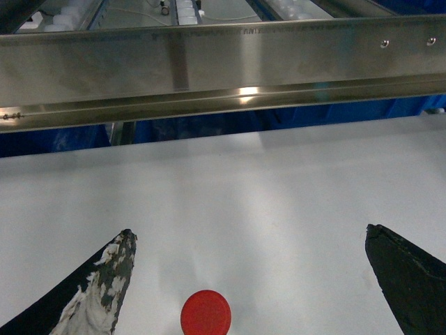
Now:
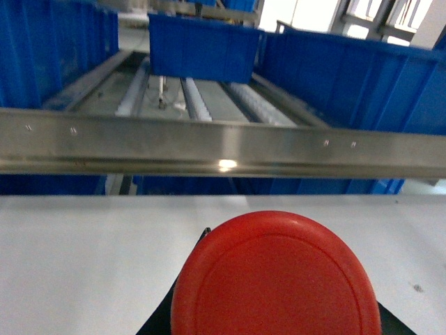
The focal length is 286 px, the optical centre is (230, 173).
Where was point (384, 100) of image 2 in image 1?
out of view
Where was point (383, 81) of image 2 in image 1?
out of view
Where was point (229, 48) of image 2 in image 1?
out of view
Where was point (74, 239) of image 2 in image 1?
[30, 218]
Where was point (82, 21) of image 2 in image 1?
out of view
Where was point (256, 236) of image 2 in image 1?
moved
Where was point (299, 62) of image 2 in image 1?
out of view
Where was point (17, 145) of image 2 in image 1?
out of view
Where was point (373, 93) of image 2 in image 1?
out of view
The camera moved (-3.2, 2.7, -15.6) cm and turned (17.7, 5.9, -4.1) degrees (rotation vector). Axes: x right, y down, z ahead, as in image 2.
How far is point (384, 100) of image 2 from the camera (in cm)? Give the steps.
In image 1: out of view, so can't triangulate
Depth ≈ 51.1 cm
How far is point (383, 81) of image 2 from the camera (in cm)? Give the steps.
In image 1: out of view, so can't triangulate
Depth ≈ 49.5 cm
